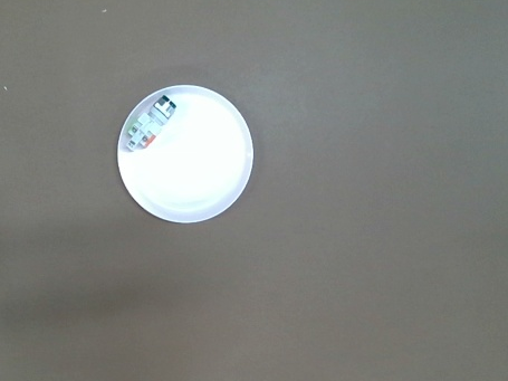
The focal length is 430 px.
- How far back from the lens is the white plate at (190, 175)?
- ~0.606 meters
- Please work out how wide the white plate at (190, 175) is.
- ~0.182 meters
